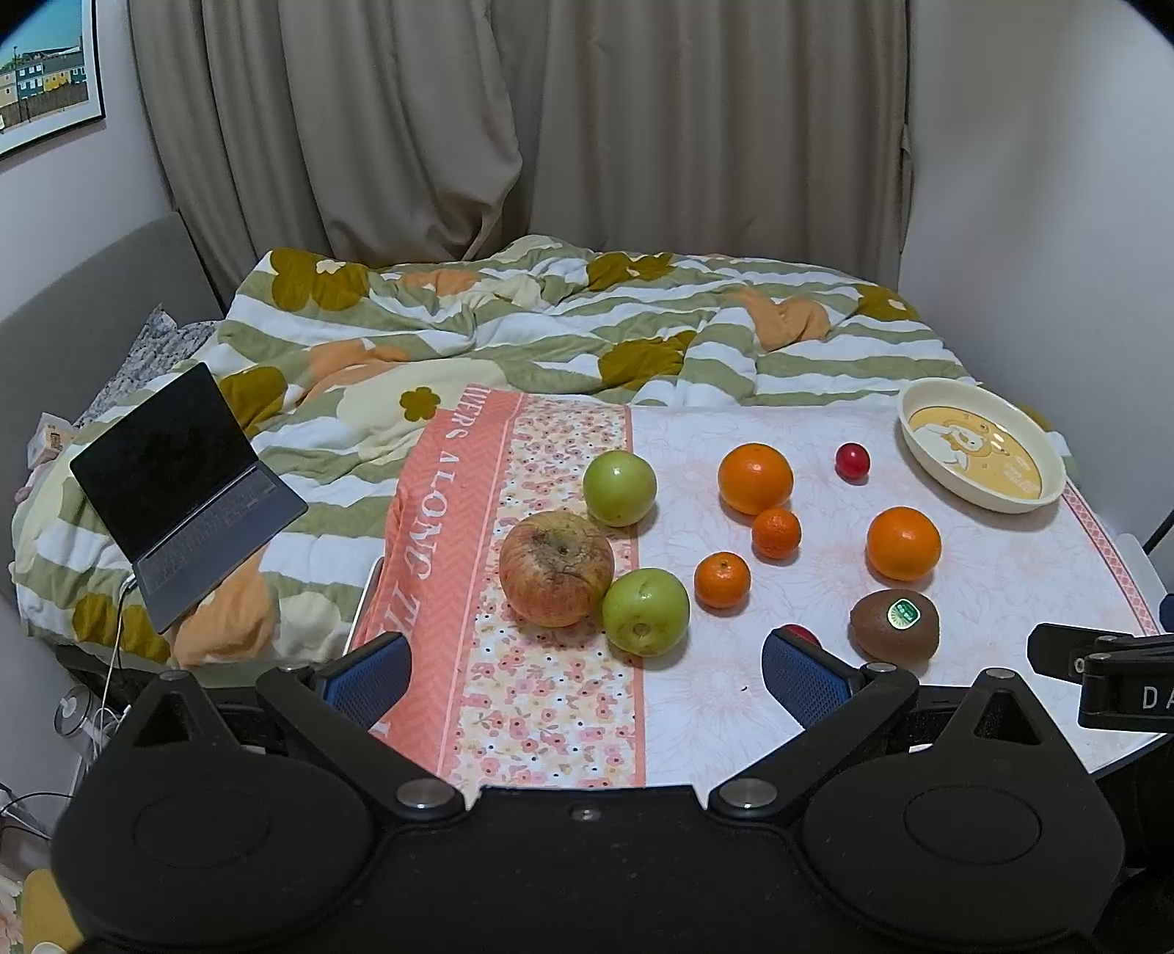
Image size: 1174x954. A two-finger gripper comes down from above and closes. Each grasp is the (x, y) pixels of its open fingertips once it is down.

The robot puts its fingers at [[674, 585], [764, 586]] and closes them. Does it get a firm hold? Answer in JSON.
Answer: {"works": true}

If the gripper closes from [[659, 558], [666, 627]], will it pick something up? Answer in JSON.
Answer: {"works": false, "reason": "misses"}

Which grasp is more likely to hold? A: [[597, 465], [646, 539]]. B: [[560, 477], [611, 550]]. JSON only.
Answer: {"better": "A", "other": "slips"}

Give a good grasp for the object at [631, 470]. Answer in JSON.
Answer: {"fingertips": [[566, 495], [677, 505]]}

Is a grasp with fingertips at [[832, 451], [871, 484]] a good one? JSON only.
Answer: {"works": true}

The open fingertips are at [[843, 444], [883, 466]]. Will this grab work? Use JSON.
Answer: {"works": false, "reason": "misses"}

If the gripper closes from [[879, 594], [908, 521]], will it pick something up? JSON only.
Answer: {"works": true}

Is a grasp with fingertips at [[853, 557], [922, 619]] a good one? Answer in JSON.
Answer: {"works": false, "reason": "slips"}

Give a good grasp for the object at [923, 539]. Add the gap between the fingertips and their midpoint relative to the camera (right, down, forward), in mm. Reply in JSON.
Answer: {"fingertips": [[864, 527], [931, 584]], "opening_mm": 70, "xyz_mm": [231, 33, 362]}

